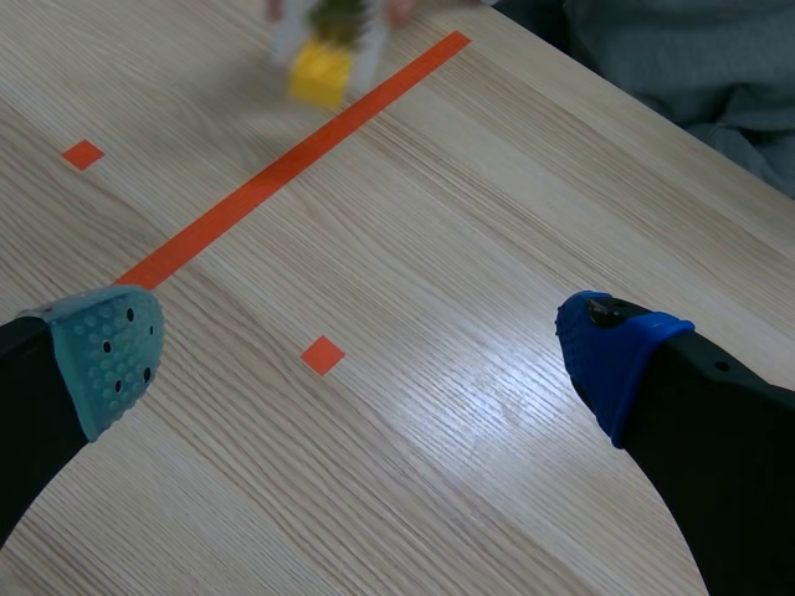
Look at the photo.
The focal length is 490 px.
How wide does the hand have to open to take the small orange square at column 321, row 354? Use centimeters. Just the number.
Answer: 2.0
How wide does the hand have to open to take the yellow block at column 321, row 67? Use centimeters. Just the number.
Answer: 3.6
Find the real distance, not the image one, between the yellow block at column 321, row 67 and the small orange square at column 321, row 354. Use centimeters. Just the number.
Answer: 18.0
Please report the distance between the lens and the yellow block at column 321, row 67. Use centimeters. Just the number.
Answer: 30.1
